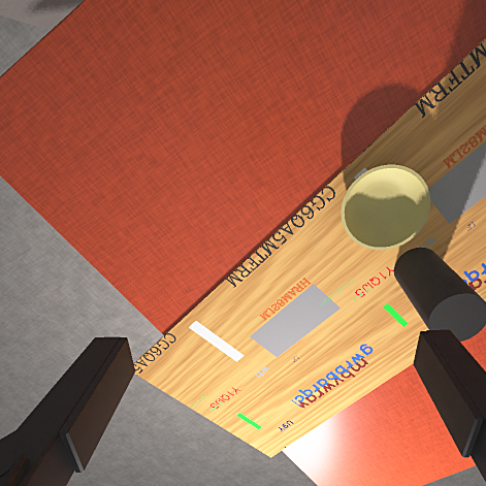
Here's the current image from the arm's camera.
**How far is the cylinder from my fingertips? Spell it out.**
Nineteen centimetres.

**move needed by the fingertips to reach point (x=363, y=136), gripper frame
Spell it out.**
Right: eight centimetres, up: six centimetres and forward: twenty centimetres.

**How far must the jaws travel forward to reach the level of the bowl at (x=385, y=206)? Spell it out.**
Nineteen centimetres.

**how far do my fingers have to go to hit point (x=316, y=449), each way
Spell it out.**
Right: five centimetres, down: thirty-seven centimetres and forward: twenty centimetres.

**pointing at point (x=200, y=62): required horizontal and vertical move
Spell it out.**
Left: six centimetres and up: eleven centimetres.

